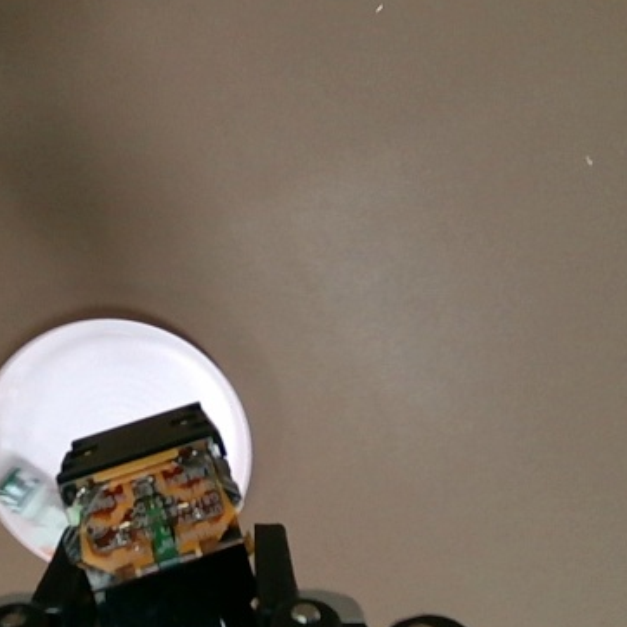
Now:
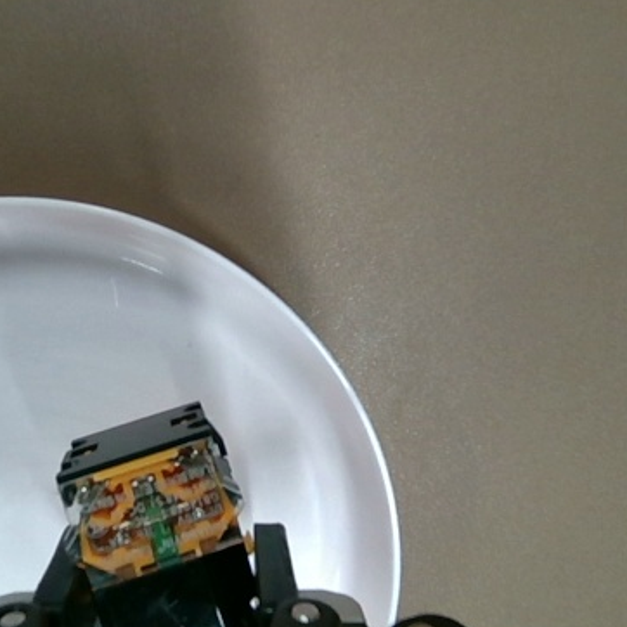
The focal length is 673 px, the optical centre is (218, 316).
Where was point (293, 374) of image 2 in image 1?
[192, 361]
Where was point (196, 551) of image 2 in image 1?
moved
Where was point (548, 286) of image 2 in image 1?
[284, 304]
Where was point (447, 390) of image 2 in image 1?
[256, 353]
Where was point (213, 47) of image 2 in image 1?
[133, 248]
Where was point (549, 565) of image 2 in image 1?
[318, 412]
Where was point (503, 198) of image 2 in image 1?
[257, 275]
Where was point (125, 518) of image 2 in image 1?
moved
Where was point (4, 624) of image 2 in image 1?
on the gripper
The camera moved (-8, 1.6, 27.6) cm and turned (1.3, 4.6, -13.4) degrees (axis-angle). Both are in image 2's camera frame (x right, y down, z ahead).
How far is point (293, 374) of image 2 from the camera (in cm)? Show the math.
Same point in image 1: (192, 361)
Lens distortion: small
Corrected for the turn = (192, 361) rotated by (-1.3, -4.6, 13.4) degrees = (126, 363)
Parallax in x = 126 - 293 = -167 px
Pixels from centre = 126 - 218 = -92 px
Depth = (focal length × move right - pixels from centre × move ahead) / parallax = (673 × (-8) - (-92) × 27.6) / (-167) = (-5384 - (-2539.2)) / (-167) = -2844.8 / (-167) = 17.0 cm
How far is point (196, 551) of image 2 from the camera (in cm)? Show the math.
Same point in image 1: it moved, so can't triangulate
Depth ≈ 13.8 cm
